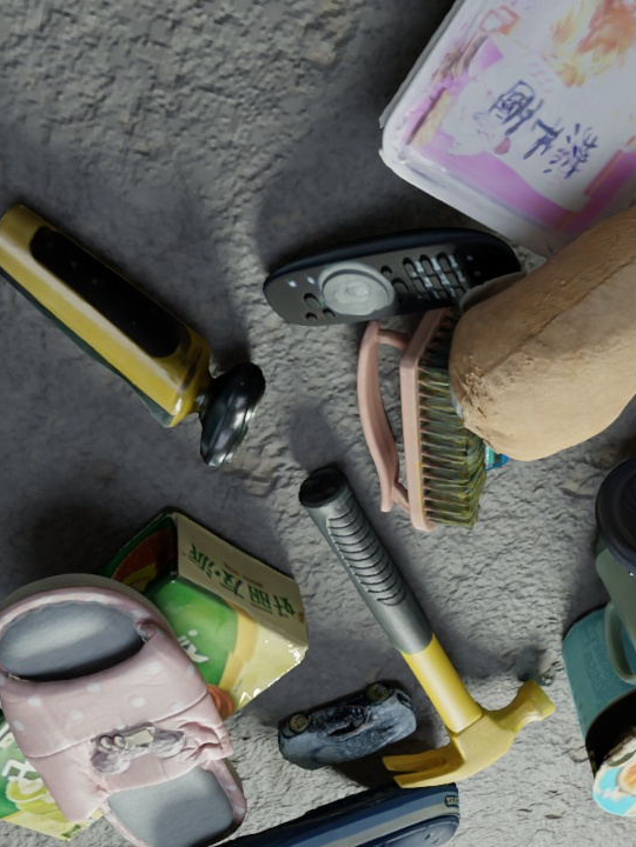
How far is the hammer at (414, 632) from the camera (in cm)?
73.2
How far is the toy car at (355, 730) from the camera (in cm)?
79.6
